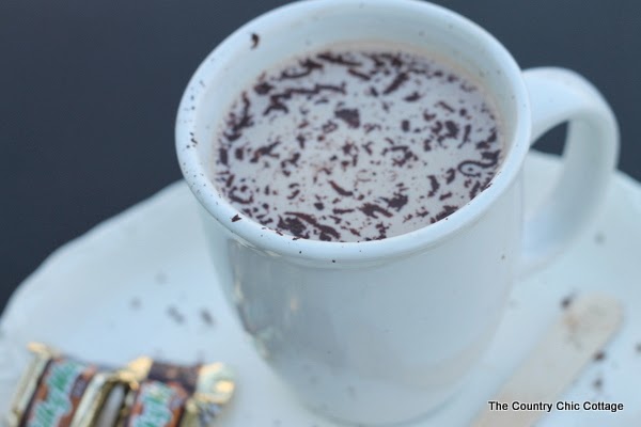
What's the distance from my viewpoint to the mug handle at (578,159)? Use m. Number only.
0.430

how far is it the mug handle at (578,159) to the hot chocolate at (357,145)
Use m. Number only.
0.066

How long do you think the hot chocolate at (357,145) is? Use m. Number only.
0.076

